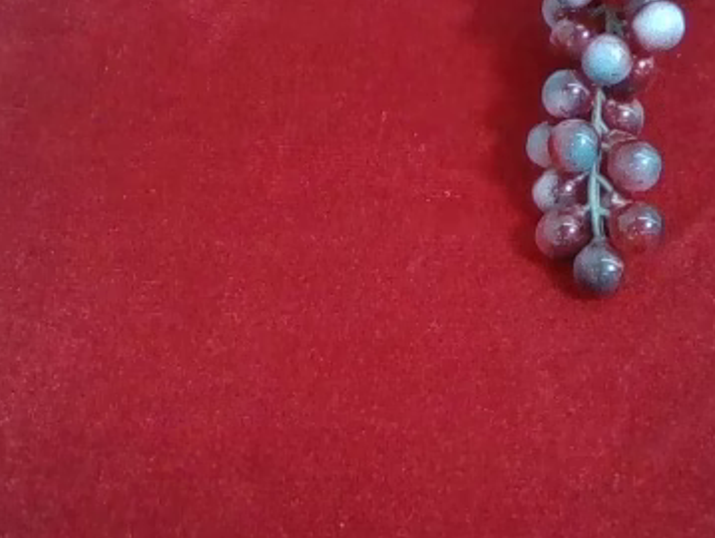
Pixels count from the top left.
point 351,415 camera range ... 0.397 m
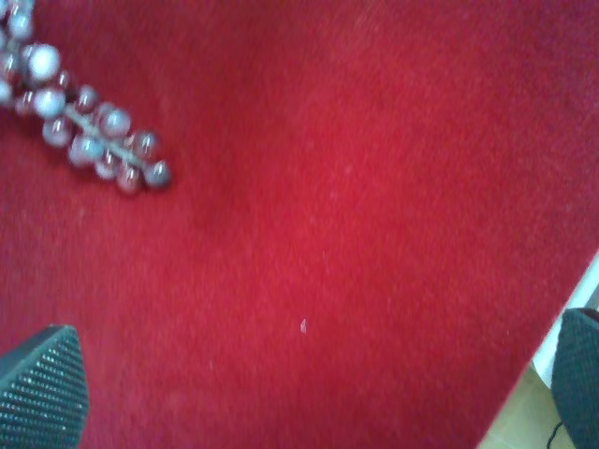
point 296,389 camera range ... 0.358 m
